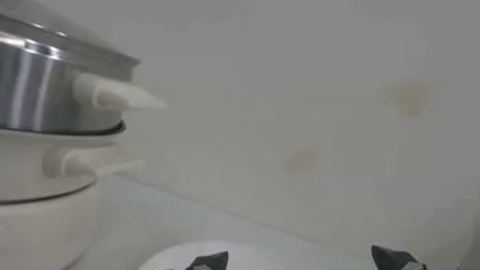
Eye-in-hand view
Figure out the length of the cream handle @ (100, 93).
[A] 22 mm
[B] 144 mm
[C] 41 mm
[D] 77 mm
[D] 77 mm
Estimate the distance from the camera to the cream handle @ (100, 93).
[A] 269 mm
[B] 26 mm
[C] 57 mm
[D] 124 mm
[A] 269 mm
